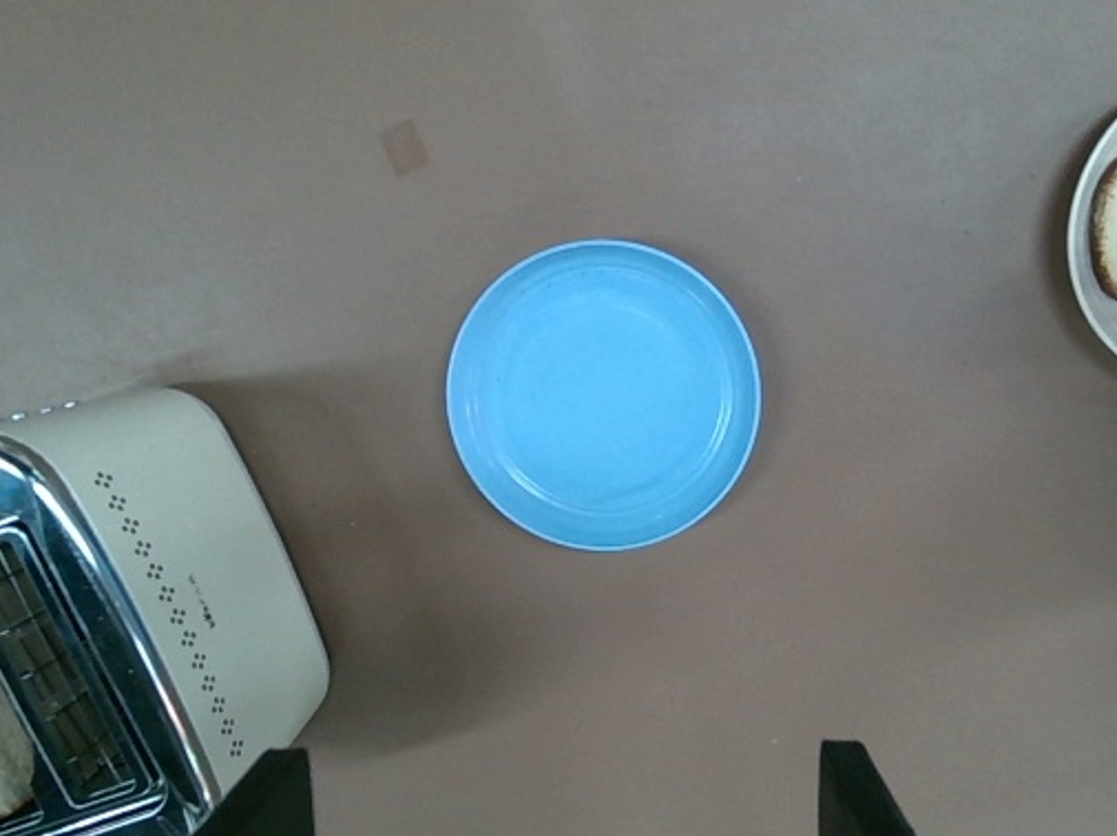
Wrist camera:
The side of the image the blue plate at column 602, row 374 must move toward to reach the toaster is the left.
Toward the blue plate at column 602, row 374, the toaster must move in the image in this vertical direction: up.
